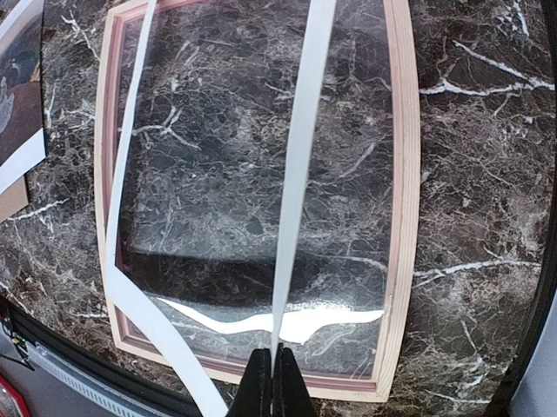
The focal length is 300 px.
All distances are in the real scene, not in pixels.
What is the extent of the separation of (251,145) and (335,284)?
148 millimetres

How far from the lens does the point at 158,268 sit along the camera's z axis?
1.022ft

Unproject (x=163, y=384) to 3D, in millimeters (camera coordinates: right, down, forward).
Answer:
(-145, 237, 337)

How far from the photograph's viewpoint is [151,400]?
35.0cm

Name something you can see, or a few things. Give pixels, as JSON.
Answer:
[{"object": "clear sheet", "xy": [251, 174]}, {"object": "white window mat", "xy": [301, 156]}]

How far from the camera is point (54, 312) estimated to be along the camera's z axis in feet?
1.280

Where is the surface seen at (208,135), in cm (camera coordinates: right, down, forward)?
(-6.0, -7.0, 27.8)

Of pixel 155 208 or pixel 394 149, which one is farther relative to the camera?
pixel 155 208

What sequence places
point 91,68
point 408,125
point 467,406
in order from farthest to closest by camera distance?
point 91,68
point 467,406
point 408,125

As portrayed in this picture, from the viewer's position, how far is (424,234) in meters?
0.236

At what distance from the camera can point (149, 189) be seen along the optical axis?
304 mm

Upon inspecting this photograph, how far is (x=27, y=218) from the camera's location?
383 mm

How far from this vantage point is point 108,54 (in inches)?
11.15

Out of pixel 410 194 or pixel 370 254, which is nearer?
pixel 410 194

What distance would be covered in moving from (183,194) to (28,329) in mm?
504

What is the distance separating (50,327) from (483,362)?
644mm

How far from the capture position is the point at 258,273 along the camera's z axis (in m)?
0.280

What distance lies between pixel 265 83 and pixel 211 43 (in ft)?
0.251
